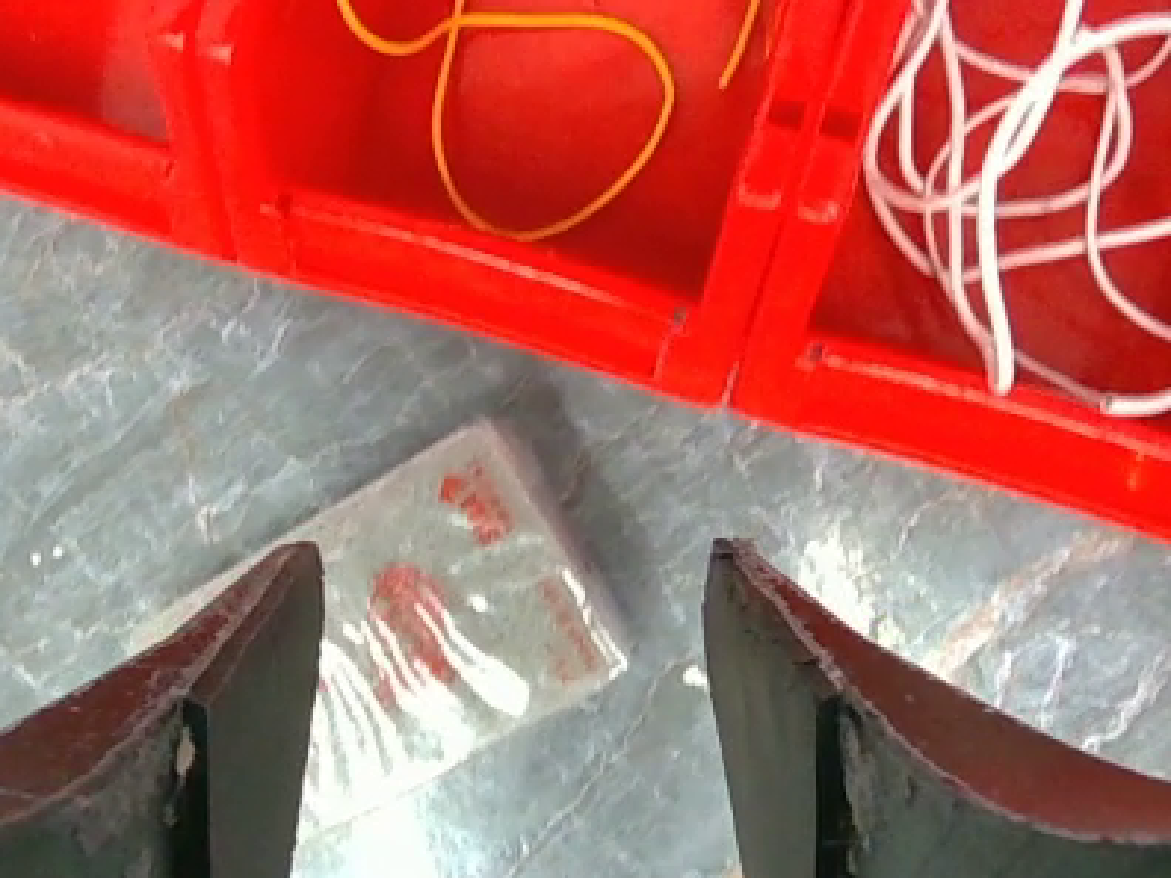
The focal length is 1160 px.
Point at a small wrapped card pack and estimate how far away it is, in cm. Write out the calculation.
Position in the image: (430, 637)
Edge pixels: (319, 514), (463, 758)
Span in the image = √((463 - 319)² + (758 - 514)²) = 283 px
Physical span ≈ 6.8 cm
Distance from the camera = focal length × physical span / span in the image = 1160 × 6.8 / 283 = 27.9 cm
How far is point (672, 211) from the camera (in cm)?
28.7
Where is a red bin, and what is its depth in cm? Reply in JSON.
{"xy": [474, 270], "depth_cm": 25.5}
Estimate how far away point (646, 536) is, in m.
0.294
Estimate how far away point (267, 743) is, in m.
0.115
